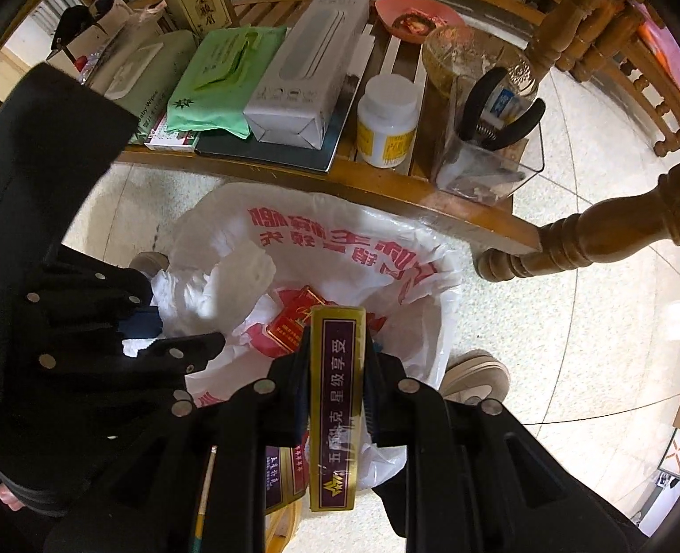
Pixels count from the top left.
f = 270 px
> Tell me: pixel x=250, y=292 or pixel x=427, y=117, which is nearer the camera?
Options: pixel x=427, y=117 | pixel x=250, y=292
pixel x=250, y=292
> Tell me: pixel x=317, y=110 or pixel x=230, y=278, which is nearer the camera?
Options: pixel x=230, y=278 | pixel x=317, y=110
pixel x=230, y=278
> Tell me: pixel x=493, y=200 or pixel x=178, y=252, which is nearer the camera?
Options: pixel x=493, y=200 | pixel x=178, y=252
pixel x=178, y=252
